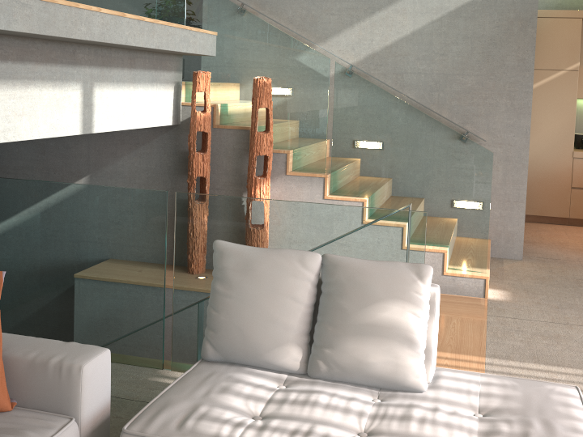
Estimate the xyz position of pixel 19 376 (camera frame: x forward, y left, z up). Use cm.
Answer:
(266, 96, -55)

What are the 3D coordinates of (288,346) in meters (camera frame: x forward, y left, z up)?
(3.00, 0.01, -0.52)

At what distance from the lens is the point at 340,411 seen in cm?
268

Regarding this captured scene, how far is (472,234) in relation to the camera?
5.54 metres

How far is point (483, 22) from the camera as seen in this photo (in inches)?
255

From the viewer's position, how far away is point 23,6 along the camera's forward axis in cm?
343

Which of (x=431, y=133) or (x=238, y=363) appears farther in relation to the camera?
(x=431, y=133)

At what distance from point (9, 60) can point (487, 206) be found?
3518 mm

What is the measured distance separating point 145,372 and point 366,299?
1607 millimetres

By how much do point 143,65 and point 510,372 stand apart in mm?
3269

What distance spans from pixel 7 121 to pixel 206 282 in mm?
1372

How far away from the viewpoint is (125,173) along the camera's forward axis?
6.18 meters

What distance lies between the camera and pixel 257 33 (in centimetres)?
574

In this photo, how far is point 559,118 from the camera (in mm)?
8340

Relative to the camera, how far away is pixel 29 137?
4076 millimetres

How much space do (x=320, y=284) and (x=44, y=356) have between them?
3.70 feet

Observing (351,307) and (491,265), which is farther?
(491,265)

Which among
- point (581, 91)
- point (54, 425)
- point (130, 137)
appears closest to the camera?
point (54, 425)

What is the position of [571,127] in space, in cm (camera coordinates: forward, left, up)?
(832, -333, 107)

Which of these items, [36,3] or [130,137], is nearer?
[36,3]

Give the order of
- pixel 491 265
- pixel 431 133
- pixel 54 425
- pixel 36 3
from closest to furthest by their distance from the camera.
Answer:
pixel 54 425 < pixel 36 3 < pixel 431 133 < pixel 491 265

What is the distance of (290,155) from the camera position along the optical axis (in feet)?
18.9

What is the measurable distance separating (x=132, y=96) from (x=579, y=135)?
5.90m
